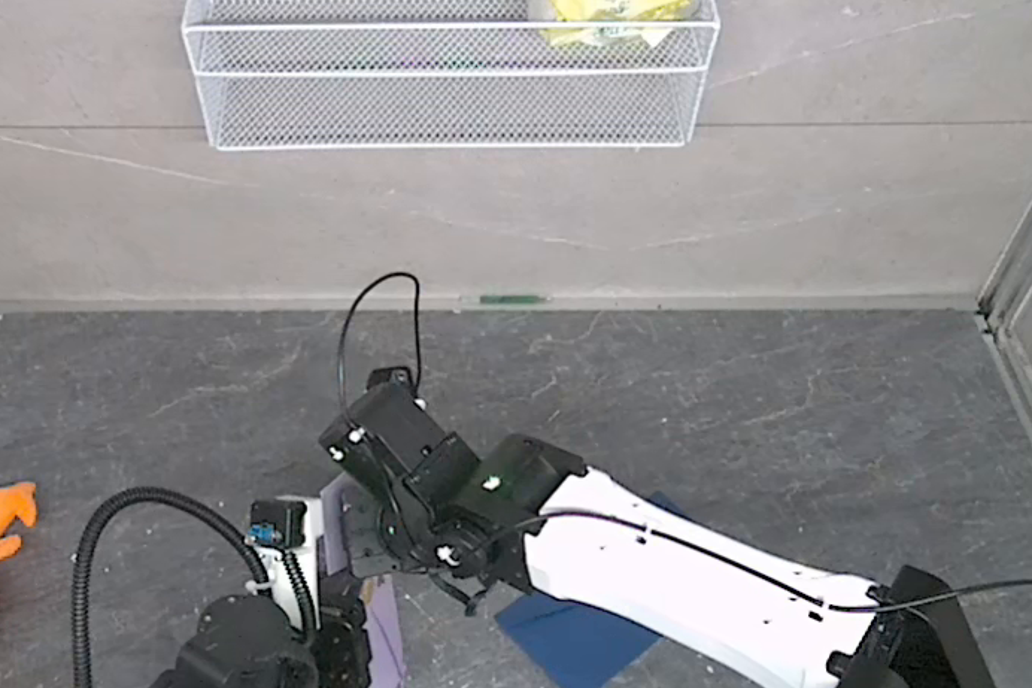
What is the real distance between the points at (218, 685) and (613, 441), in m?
0.600
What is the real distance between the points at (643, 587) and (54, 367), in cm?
81.8
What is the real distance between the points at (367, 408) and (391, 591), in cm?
30.7
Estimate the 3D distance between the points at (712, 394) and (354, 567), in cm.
53.4
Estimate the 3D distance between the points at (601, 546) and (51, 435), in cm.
72.5
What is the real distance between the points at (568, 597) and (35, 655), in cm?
56.8
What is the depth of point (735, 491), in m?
1.078
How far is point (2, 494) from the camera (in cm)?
102.1
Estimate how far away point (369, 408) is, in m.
0.663
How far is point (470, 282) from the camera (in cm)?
124.6
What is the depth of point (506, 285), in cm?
124.3
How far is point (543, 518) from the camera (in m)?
0.595
